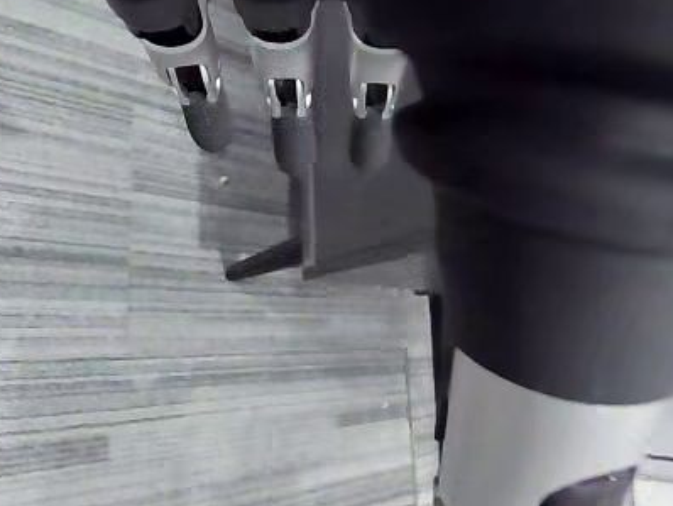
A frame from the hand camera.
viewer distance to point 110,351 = 27.1 inches
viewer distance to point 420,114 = 2.5 inches
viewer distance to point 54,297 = 26.0 inches
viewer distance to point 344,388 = 34.7 inches
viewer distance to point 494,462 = 2.6 inches
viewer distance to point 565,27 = 1.8 inches
